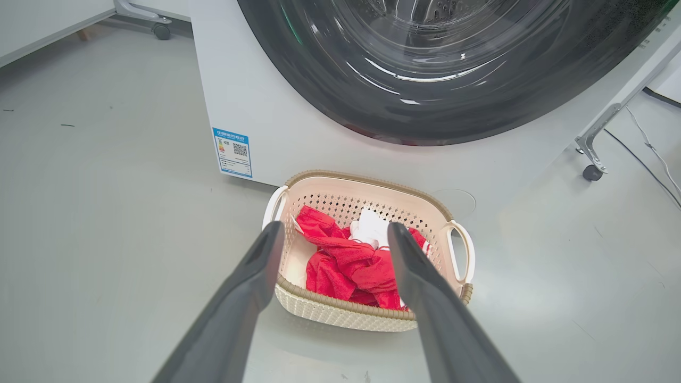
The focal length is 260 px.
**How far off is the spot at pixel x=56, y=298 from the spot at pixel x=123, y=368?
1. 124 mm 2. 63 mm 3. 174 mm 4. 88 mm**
1. 124 mm

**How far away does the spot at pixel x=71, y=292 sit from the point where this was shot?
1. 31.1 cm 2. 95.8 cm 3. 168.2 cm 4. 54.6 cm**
1. 31.1 cm

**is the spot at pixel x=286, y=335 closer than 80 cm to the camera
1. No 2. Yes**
2. Yes

